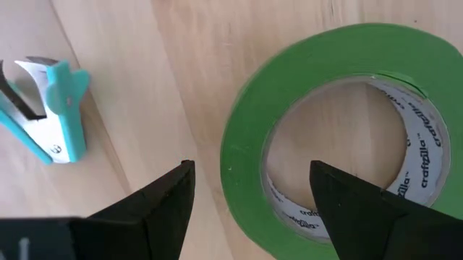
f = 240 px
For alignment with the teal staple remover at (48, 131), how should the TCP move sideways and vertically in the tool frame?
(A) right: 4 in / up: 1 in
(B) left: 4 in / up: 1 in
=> B
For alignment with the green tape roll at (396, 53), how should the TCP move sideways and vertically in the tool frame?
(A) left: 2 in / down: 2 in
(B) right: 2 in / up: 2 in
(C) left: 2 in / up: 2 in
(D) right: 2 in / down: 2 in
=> B
